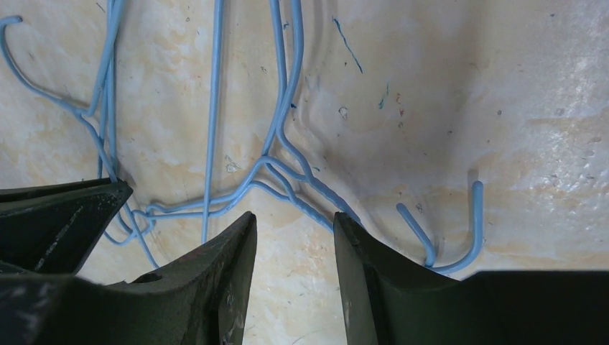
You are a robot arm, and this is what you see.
I'm trying to figure out if point (421, 153) or point (269, 311) is closer to the camera. Which? -> point (421, 153)
How much distance separates the camera from point (311, 161) in cm? -> 16
quick q: point (460, 302) farther from cam than point (574, 148)? Return a boolean. -> false
Between point (574, 148) and point (460, 302), how far is it in cm? -> 10
